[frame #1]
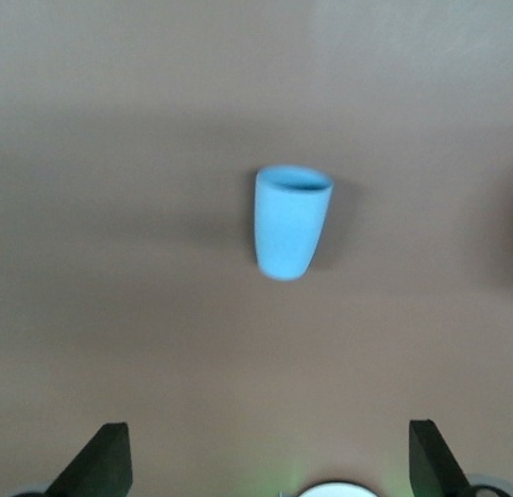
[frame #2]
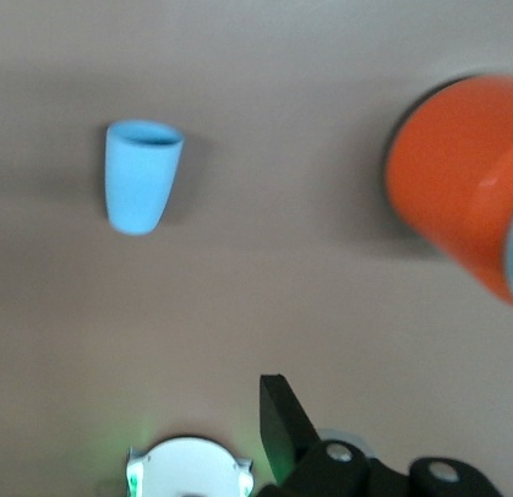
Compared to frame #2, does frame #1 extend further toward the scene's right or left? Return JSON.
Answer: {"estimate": "left"}
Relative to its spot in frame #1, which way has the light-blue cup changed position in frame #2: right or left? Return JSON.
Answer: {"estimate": "left"}
